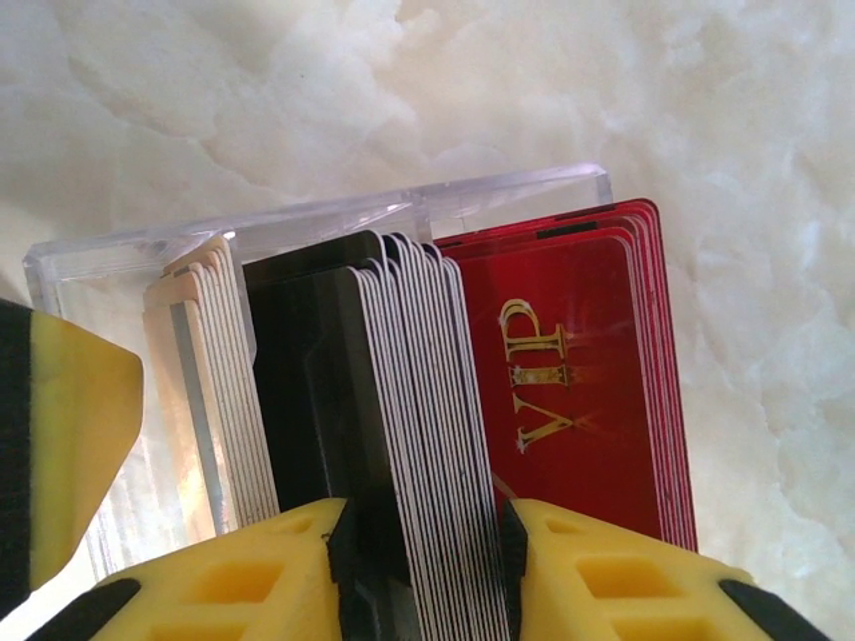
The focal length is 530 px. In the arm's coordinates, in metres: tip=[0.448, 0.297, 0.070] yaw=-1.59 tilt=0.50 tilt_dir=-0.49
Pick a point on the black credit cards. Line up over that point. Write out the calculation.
Black credit cards: pixel (314, 389)
Spot straight below the gripper: (431, 524)
Error right in the image ≈ -0.020 m
Error up in the image ≈ 0.025 m
Image right, in the arm's axes = (cos(yaw), sin(yaw)) = (cos(-1.59), sin(-1.59)) = (-0.019, -1.000)
Image up, in the arm's axes = (-sin(yaw), cos(yaw)) = (1.000, -0.019)
Move = error right × image right + error up × image up = -0.020 × (-0.019, -1.000) + 0.025 × (1.000, -0.019) = (0.025, 0.020) m
Target = tip + move = (0.448, 0.297) + (0.025, 0.020) = (0.473, 0.317) m
Distance to move = √(0.025² + 0.020²) = 0.032 m
Lined up already (within 0.02 m)? 0.032 ≥ 0.02, so no
